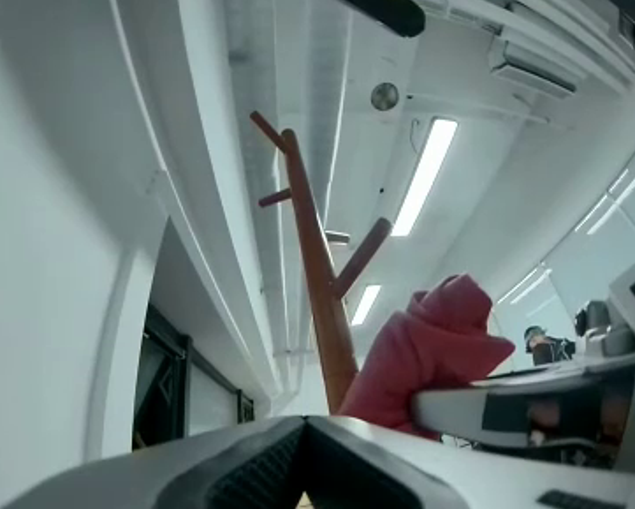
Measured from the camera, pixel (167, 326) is 44 inches away.
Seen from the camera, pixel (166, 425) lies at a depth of 39 inches.
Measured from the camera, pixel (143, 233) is 21 inches away.
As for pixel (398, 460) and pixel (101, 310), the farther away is pixel (101, 310).
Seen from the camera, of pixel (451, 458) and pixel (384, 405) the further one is pixel (384, 405).
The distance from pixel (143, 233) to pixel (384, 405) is 24 inches.
